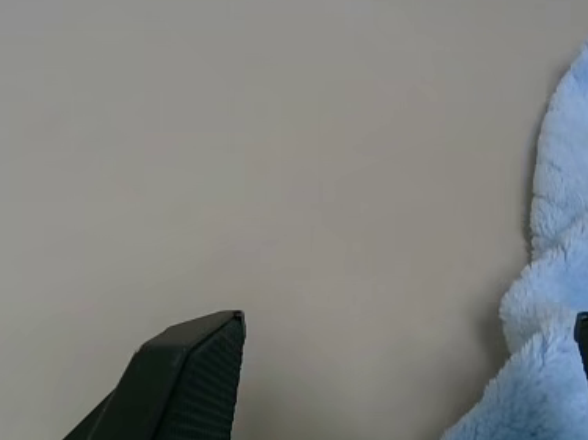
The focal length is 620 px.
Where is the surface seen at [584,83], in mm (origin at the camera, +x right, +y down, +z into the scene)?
(144, -68, 302)

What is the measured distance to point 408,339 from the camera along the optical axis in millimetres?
175

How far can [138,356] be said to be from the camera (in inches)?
3.10

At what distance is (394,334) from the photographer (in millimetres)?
176

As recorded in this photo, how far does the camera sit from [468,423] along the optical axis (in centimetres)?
12.7

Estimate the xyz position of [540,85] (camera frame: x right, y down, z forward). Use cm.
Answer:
(12.5, -6.9, 31.2)

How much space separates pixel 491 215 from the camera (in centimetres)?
22.5

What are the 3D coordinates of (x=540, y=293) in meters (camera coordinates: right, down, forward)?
(0.069, 0.021, 0.168)

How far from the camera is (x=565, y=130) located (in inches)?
10.47

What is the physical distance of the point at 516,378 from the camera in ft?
0.441

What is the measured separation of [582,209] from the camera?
0.219 metres

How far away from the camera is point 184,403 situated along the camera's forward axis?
73mm
